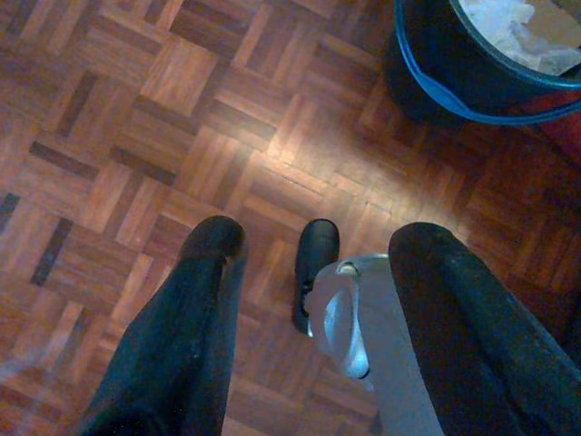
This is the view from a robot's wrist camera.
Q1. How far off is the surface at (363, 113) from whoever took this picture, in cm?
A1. It's about 65.5 cm away.

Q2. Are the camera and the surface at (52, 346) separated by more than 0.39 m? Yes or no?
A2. yes

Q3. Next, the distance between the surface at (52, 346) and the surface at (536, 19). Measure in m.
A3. About 0.879 m apart.

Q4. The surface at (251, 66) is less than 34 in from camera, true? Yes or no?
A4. yes

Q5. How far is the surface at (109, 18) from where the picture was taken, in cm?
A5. Approximately 61.8 cm.

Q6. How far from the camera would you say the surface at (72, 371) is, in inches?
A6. Maybe 25.1 in.

